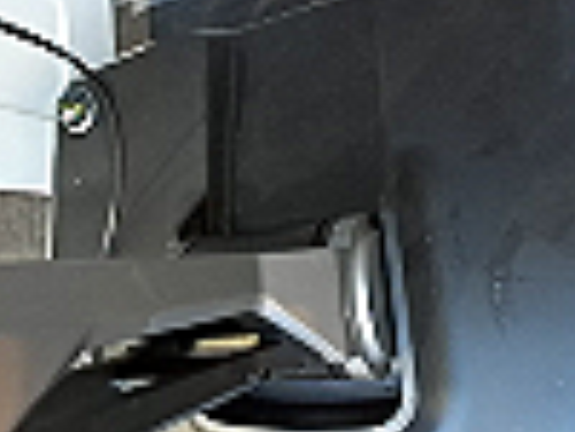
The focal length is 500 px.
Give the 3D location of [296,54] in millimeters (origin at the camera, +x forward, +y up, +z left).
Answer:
(543, 171, -10)

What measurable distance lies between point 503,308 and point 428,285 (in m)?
0.059

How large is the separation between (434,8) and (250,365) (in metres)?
0.345

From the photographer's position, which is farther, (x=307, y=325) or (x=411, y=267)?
(x=411, y=267)

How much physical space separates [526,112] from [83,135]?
482 millimetres

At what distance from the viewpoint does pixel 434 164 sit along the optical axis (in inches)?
16.26

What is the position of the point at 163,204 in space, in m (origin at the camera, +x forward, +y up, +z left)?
(0.539, 0.012, 0.129)

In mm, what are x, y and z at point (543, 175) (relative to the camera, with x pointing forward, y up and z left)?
(373, 31, -195)

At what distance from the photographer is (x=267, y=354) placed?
278 mm

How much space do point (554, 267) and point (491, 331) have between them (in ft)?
0.216

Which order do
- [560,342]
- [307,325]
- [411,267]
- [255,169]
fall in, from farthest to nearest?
1. [255,169]
2. [411,267]
3. [560,342]
4. [307,325]

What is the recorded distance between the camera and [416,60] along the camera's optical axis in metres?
0.438

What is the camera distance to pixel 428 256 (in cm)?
40.1

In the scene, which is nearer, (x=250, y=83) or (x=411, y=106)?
(x=411, y=106)

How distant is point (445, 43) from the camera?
0.428 m

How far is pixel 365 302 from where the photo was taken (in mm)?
335

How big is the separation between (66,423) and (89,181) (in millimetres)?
465

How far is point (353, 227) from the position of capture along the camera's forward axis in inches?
14.38

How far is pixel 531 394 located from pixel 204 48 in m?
0.455

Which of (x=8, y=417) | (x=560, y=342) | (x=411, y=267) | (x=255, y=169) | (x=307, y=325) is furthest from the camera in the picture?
(x=255, y=169)

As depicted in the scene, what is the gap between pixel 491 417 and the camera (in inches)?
14.20

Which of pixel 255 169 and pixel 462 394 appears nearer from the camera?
pixel 462 394

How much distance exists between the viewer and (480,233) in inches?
15.22
